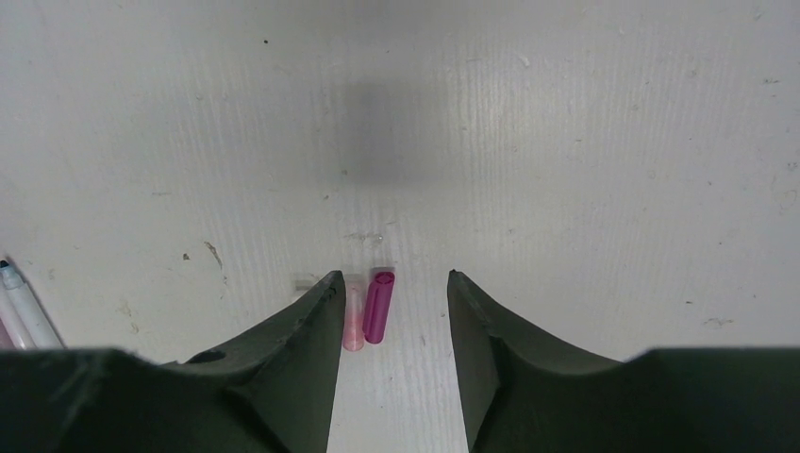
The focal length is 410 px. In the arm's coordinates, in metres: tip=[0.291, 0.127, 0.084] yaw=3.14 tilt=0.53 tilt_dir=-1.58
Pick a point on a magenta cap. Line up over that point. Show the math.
Magenta cap: pixel (378, 294)
Spot straight below the gripper: (398, 217)
Gap right in the picture ≈ -0.011 m
Gap up in the picture ≈ -0.043 m
Picture right, in the arm's axes = (cos(yaw), sin(yaw)) = (cos(3.14), sin(3.14)) = (-1.000, 0.002)
Picture up, in the arm's axes = (-sin(yaw), cos(yaw)) = (-0.002, -1.000)
Move = gap right × picture right + gap up × picture up = -0.011 × (-1.000, 0.002) + (-0.043) × (-0.002, -1.000) = (0.011, 0.043) m
Goal = tip + move = (0.291, 0.127) + (0.011, 0.043) = (0.302, 0.170) m
Length of the move = √(0.011² + 0.043²) = 0.044 m
Lined up to begin with (within 0.02 m)? 0.044 ≥ 0.02, so no
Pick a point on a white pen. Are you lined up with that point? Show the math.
White pen: pixel (18, 290)
Spot straight below the gripper: (398, 217)
Gap right in the picture ≈ -0.214 m
Gap up in the picture ≈ -0.041 m
Picture right, in the arm's axes = (cos(yaw), sin(yaw)) = (cos(3.14), sin(3.14)) = (-1.000, 0.002)
Picture up, in the arm's axes = (-sin(yaw), cos(yaw)) = (-0.002, -1.000)
Move = gap right × picture right + gap up × picture up = -0.214 × (-1.000, 0.002) + (-0.041) × (-0.002, -1.000) = (0.214, 0.041) m
Goal = tip + move = (0.291, 0.127) + (0.214, 0.041) = (0.505, 0.168) m
Length of the move = √(0.214² + 0.041²) = 0.218 m
Lined up (within 0.02 m)? 0.218 ≥ 0.02, so no
